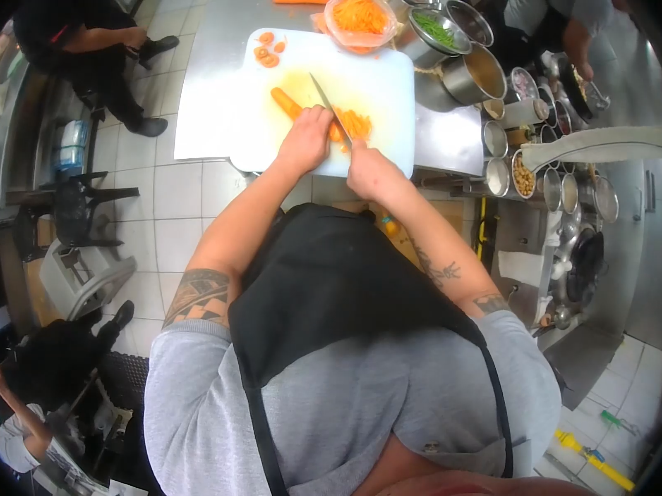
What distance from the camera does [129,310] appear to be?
1107mm

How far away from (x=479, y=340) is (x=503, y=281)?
1.251 meters

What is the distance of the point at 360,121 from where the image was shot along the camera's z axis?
1.585 feet

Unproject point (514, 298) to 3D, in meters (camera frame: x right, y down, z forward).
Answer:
(1.038, 0.290, 1.145)

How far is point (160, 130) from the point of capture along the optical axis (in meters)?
1.056

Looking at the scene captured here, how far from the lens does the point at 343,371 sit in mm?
180

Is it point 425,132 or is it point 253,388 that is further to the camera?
point 425,132

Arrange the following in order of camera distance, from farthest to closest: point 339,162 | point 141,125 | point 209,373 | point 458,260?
point 141,125 > point 339,162 > point 458,260 > point 209,373

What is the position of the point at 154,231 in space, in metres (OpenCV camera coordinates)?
(-0.968, -0.086, 1.148)

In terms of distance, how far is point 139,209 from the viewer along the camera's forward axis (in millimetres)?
1103

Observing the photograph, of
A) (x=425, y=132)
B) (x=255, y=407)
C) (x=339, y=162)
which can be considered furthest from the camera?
(x=425, y=132)

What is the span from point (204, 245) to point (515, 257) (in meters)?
1.385

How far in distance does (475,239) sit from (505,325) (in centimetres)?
152.2

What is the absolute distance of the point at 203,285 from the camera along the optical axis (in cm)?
25.6

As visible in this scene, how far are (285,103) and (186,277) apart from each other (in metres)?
0.364

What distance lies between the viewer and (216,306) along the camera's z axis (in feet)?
0.804

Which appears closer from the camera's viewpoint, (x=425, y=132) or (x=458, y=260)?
(x=458, y=260)

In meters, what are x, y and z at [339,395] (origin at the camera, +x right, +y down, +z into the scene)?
(0.006, 0.108, 0.163)

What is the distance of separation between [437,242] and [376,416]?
266mm

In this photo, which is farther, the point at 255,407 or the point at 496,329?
the point at 496,329

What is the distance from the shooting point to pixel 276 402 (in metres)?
0.152

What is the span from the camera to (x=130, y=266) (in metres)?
1.059

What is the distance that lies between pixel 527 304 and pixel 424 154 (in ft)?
3.507
